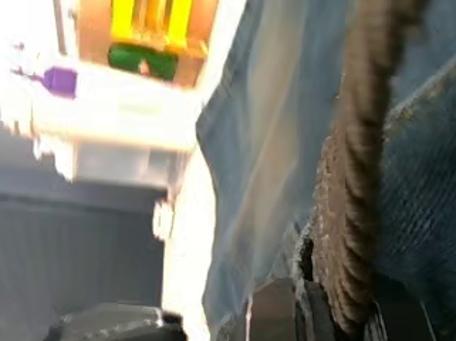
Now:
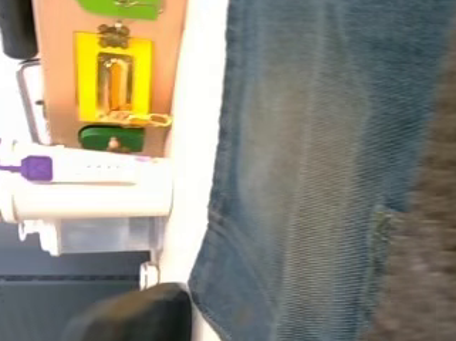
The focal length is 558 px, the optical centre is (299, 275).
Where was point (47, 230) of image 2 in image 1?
[64, 151]
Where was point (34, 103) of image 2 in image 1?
[66, 14]
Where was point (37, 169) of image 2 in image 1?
[60, 83]
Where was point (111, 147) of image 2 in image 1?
[141, 70]
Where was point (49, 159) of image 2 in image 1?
[73, 73]
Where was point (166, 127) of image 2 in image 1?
[202, 58]
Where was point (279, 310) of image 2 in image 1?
hidden
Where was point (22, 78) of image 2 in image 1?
out of view
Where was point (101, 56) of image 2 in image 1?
out of view
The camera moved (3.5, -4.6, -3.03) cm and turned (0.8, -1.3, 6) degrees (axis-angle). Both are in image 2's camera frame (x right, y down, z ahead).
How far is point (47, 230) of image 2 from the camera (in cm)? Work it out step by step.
Same point in image 1: (64, 151)
Lens distortion: small
Without the rotation = (64, 151) rotated by (-0.8, 1.3, -6) degrees = (68, 185)
Parallax in y = 185 - 230 = -45 px
Pixels from centre = 185 - 275 = -90 px
Depth = (focal length · move down - pixels from centre · move ahead) / parallax = (558 · (-4.6) - (-90) · (-3.03)) / (-45) = (-2566.8 - 272.7) / (-45) = -2839.5 / (-45) = 63.1 cm
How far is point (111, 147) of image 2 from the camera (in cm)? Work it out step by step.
Same point in image 1: (141, 70)
Lens distortion: small
Without the rotation = (141, 70) rotated by (-0.8, 1.3, -6) degrees = (135, 97)
Parallax in y = 97 - 147 = -50 px
Pixels from centre = 97 - 275 = -178 px
Depth = (focal length · move down - pixels from centre · move ahead) / parallax = (558 · (-4.6) - (-178) · (-3.03)) / (-50) = (-2566.8 - 539.34) / (-50) = -3106.14 / (-50) = 62.1 cm
